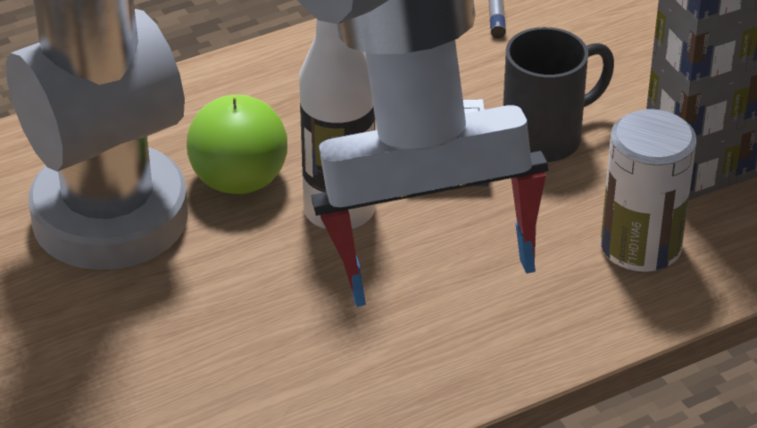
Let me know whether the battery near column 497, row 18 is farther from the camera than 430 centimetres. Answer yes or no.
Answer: No.
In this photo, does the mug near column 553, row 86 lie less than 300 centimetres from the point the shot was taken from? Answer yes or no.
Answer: Yes.
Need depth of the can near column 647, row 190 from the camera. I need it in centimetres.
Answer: ~158 centimetres.
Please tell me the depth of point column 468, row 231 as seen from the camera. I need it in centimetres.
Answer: ~168 centimetres.
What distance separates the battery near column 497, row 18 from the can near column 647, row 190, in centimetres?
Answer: ~35 centimetres.
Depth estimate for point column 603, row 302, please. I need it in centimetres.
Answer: ~162 centimetres.
